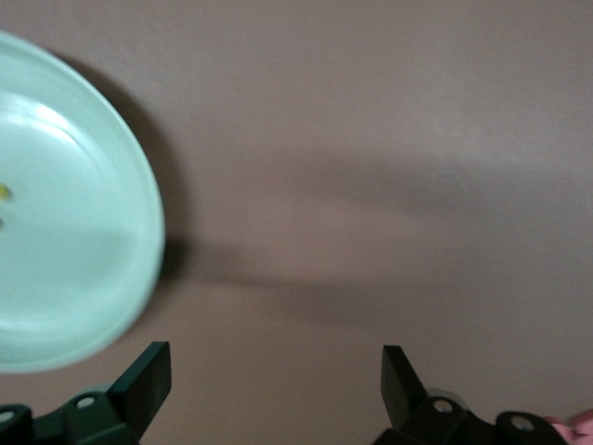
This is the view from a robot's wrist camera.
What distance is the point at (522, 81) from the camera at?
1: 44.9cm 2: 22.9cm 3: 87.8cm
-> 2
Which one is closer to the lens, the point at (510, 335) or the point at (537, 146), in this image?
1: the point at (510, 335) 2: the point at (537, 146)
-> 2
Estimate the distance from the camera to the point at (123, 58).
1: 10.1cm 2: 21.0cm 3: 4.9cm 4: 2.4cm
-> 2
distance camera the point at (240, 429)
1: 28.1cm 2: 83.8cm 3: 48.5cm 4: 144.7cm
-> 1
